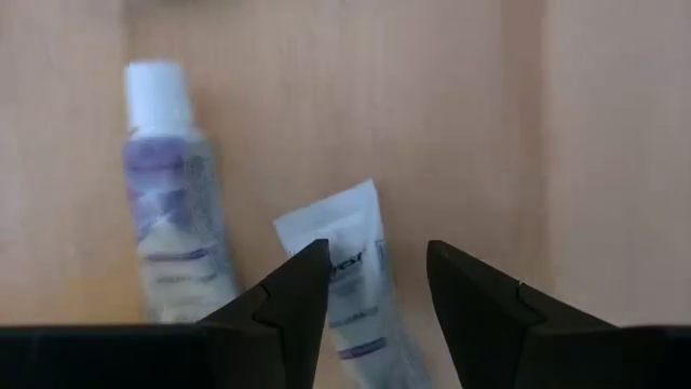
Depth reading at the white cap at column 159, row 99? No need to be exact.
10 centimetres.

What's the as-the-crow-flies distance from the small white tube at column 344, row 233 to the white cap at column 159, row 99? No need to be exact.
7 centimetres.

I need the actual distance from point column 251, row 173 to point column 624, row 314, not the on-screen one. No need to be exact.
13 centimetres.

